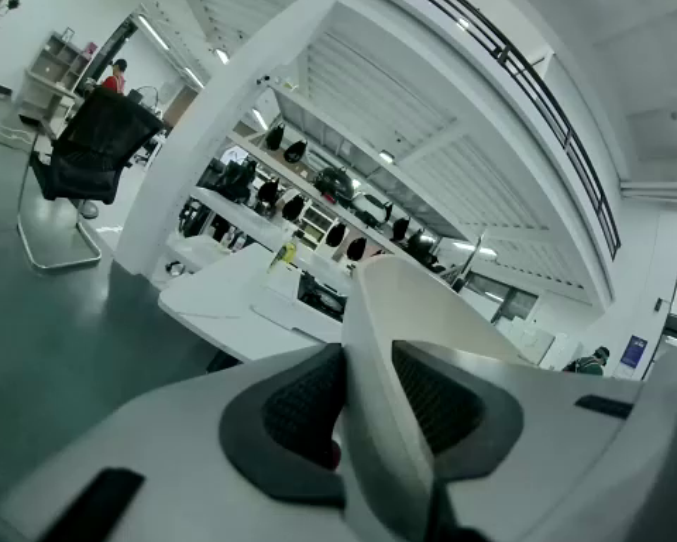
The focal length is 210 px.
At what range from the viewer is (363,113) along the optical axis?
2.58 m

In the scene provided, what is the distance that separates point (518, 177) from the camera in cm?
152.1

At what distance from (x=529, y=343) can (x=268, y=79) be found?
17.152ft

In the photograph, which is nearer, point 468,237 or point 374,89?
point 468,237

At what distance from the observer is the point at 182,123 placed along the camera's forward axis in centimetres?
99.7

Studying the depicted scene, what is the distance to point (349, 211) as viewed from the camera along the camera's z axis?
57.04 inches

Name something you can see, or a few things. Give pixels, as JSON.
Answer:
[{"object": "pale wall", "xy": [389, 349]}]

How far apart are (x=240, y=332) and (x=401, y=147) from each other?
3316mm

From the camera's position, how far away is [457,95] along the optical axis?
114.2 centimetres

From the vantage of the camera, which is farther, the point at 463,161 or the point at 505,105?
the point at 463,161

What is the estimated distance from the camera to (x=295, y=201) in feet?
6.11

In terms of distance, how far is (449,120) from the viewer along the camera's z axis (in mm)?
1730

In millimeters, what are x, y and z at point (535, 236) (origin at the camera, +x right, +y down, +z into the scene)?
(2868, -431, 2341)

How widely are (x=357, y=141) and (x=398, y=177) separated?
14.37 inches

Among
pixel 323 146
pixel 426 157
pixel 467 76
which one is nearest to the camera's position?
pixel 467 76

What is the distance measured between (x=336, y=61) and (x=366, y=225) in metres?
2.17

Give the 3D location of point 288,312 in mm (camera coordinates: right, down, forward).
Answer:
(-133, 112, 568)

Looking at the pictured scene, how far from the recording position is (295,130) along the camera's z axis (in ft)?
5.61
